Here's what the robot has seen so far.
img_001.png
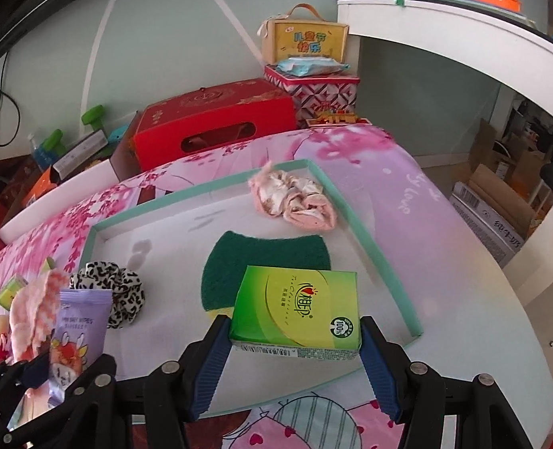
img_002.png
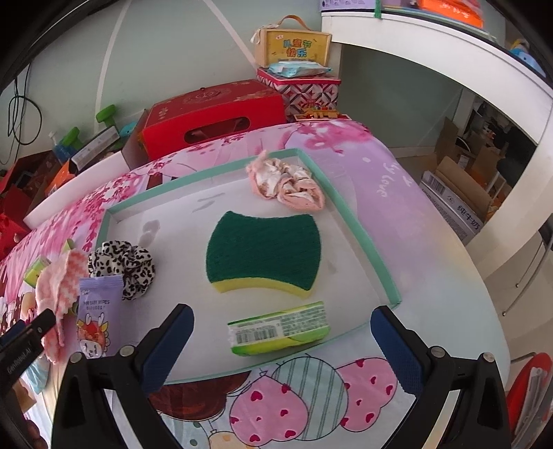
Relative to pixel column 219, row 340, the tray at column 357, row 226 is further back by 0.03 m.
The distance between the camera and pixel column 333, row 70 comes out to 0.50 m.
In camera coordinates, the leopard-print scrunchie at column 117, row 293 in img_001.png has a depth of 0.18 m.
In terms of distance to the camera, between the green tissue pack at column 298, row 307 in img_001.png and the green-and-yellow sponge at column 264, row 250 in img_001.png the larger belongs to the green-and-yellow sponge.
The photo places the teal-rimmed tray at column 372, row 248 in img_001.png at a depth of 0.20 m.
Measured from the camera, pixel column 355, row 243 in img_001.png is 0.22 m away.
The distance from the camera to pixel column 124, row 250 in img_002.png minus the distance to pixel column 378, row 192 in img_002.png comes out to -0.09 m.
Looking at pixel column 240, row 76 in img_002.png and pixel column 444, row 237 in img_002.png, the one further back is pixel column 240, row 76 in img_002.png.
